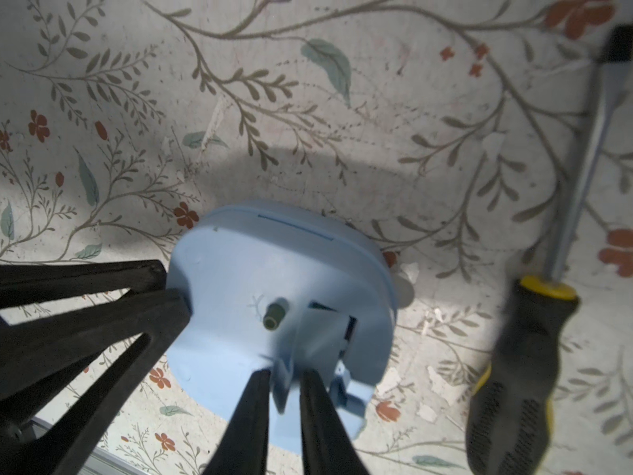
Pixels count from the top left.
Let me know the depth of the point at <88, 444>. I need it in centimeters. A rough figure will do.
8 cm
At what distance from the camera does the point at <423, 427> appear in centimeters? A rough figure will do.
15 cm
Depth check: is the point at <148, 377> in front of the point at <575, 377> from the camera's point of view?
Nope
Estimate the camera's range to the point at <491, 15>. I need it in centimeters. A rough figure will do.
9 cm
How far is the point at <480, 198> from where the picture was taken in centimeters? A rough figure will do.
11 cm
